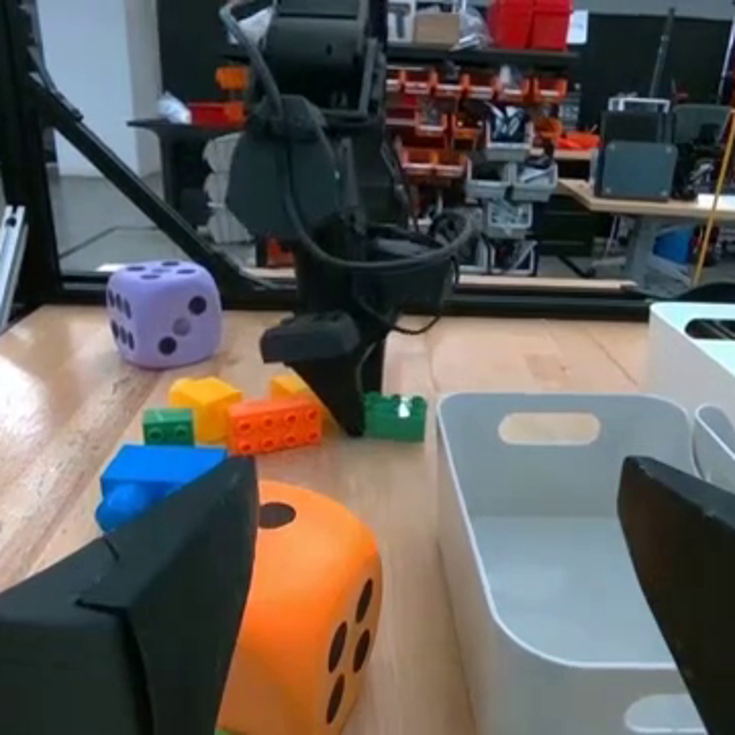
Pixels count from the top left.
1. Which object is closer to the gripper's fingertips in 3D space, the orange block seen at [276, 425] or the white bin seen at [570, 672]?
The white bin.
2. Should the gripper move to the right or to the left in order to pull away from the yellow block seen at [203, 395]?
Right.
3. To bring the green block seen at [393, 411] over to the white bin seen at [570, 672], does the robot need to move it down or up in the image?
Down.
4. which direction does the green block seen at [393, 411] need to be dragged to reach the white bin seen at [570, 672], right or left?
Right.
